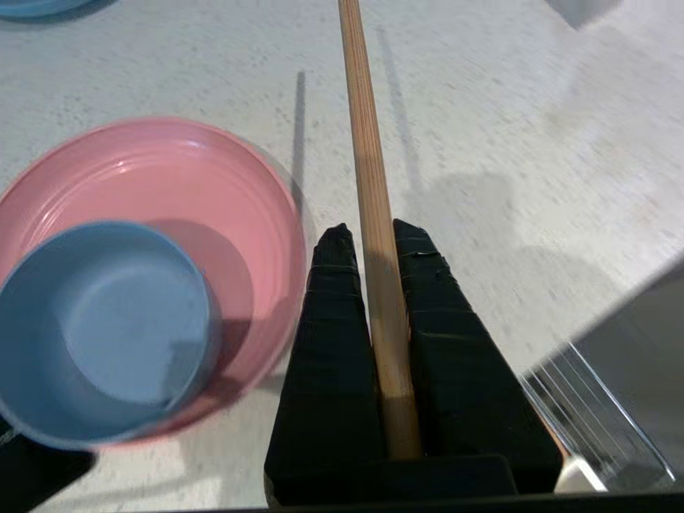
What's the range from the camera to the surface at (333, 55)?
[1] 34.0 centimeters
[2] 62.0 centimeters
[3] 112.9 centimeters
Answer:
[1]
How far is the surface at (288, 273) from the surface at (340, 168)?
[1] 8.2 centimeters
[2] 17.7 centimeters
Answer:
[1]
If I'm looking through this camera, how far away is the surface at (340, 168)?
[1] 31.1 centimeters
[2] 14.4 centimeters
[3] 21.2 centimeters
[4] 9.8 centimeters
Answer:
[1]
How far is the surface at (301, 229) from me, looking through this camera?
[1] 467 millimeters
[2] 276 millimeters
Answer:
[2]
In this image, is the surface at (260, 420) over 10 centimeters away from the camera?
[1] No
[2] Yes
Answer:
[2]
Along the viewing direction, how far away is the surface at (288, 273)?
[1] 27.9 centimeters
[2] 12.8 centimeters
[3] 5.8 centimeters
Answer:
[1]
